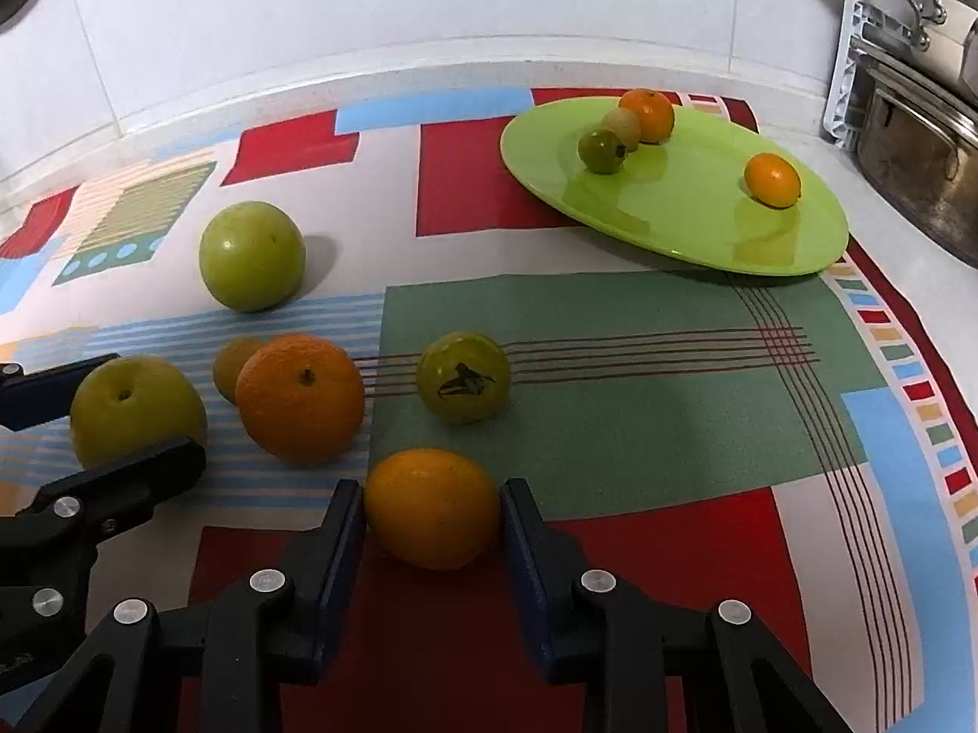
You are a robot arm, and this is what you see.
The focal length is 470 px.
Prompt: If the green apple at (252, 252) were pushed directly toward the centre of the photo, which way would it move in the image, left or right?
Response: right

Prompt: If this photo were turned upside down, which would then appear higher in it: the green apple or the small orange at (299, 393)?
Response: the small orange

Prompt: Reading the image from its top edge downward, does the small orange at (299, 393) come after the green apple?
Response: yes

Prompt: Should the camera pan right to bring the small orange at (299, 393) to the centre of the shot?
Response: no

